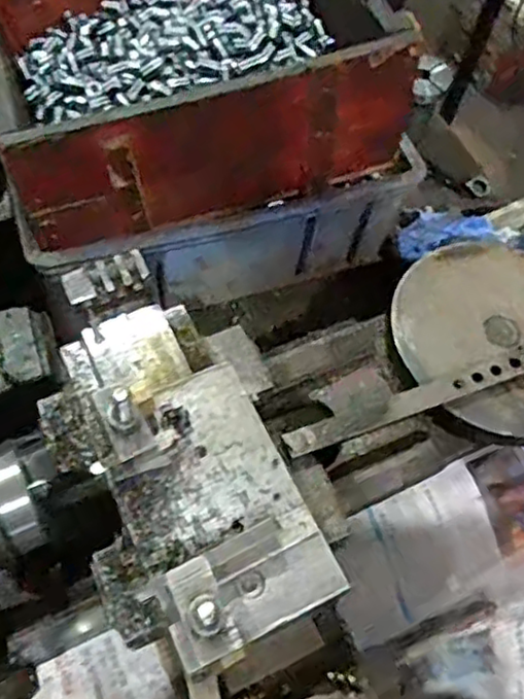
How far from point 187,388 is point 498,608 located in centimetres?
40.4

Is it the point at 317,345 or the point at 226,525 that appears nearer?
the point at 226,525

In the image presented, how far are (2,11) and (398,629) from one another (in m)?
0.684

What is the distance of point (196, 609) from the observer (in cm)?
37.9

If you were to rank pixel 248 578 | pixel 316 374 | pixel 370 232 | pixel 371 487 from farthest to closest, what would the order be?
pixel 370 232 → pixel 316 374 → pixel 371 487 → pixel 248 578

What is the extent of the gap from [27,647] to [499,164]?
2066 millimetres

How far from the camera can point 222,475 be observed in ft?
1.563

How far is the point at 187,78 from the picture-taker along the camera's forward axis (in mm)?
625

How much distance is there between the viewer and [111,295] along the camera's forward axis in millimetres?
569

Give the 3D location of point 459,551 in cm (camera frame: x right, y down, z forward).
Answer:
(18.3, 18.7, 66.4)

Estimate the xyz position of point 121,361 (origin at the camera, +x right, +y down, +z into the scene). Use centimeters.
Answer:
(-11.1, 1.0, 54.9)

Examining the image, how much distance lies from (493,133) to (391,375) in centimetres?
176.1

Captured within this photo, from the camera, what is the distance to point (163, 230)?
2.256 ft

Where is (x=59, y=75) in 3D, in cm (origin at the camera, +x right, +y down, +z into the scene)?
(-19.4, -26.2, 65.2)

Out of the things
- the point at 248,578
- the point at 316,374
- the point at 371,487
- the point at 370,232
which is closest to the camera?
the point at 248,578

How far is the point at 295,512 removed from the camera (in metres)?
0.466

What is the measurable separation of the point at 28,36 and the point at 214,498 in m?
0.496

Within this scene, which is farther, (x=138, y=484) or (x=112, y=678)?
(x=112, y=678)

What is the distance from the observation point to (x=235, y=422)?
0.493m

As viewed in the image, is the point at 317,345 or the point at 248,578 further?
the point at 317,345

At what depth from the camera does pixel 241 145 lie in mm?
627

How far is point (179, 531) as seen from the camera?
455 millimetres

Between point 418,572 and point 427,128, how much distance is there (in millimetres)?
535
